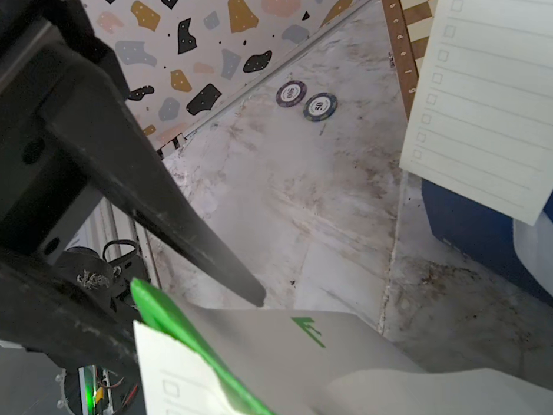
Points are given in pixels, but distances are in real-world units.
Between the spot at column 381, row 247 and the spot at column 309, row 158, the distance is 5.2 inches.
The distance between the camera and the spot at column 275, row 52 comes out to 24.9 inches.
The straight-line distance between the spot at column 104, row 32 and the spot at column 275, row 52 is 10.0 inches.
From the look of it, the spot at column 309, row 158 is 18.1 inches from the camera.
